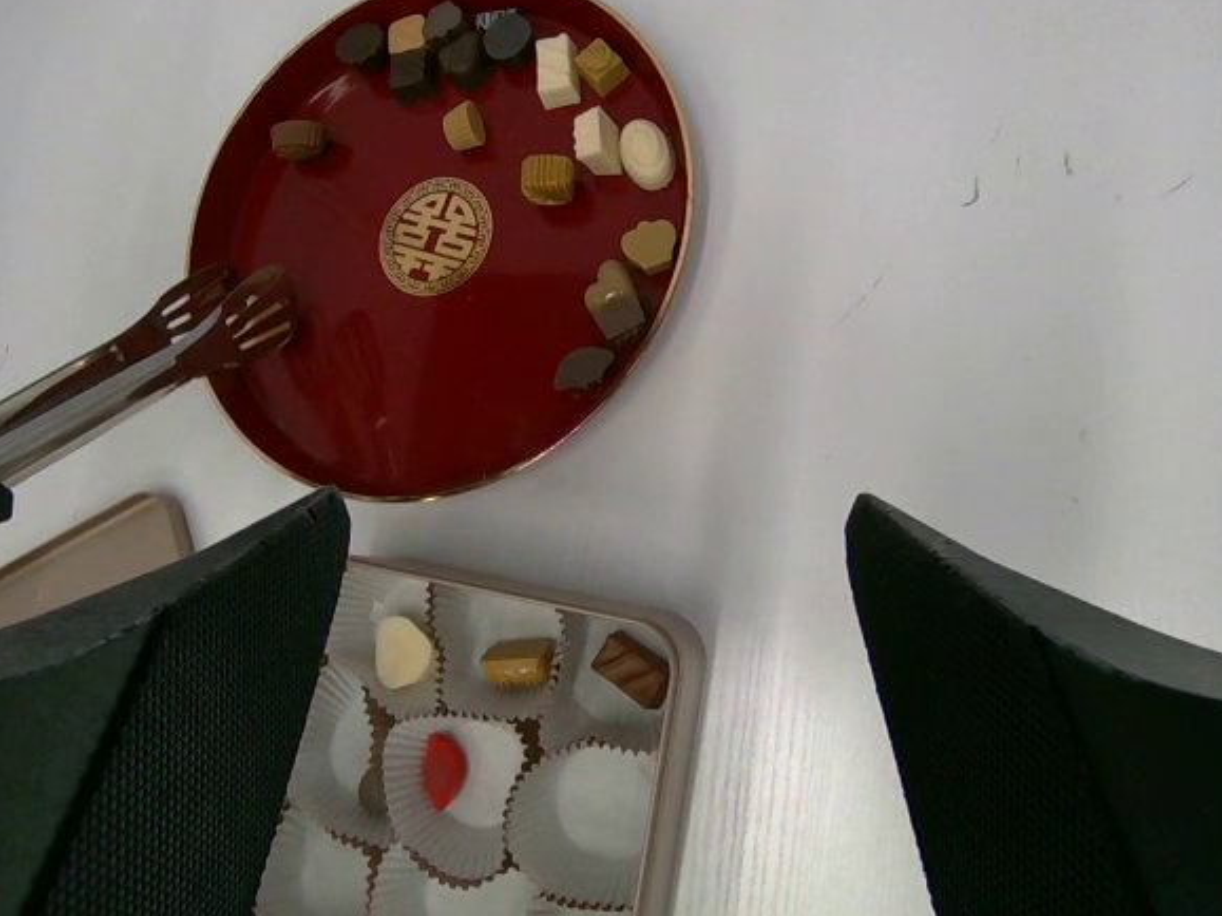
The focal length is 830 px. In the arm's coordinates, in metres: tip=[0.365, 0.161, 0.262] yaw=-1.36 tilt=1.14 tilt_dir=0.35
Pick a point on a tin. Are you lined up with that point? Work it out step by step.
Tin: pixel (680, 750)
Going straight down, the gripper lands at: (767, 577)
Error right in the image ≈ -0.037 m
Error up in the image ≈ -0.073 m
Image right, in the arm's axes = (cos(yaw), sin(yaw)) = (cos(-1.36), sin(-1.36)) = (0.209, -0.978)
Image up, in the arm's axes = (-sin(yaw), cos(yaw)) = (0.978, 0.209)
Move = error right × image right + error up × image up = -0.037 × (0.209, -0.978) + (-0.073) × (0.978, 0.209) = (-0.079, 0.021) m
Goal = tip + move = (0.365, 0.161) + (-0.079, 0.021) = (0.286, 0.182) m
Length of the move = √((-0.079)² + 0.021²) = 0.082 m
Lined up (within 0.02 m)? 0.082 ≥ 0.02, so no
